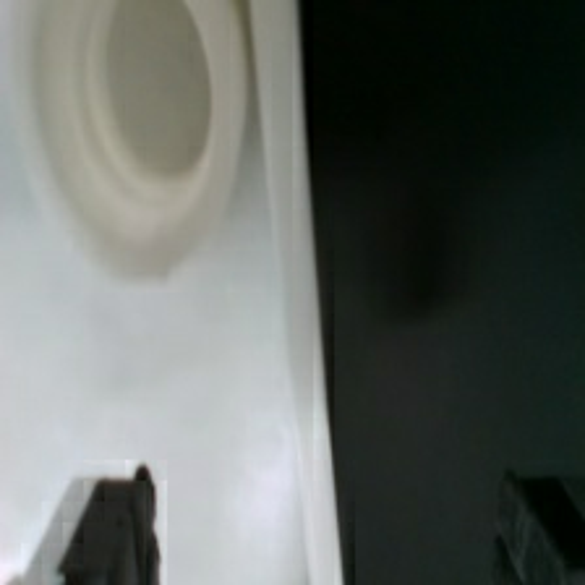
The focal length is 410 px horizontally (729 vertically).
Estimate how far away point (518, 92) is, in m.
0.101
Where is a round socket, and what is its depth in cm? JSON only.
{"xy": [144, 118], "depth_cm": 9.3}
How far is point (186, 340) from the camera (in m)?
0.104
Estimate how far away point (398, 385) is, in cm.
11.5
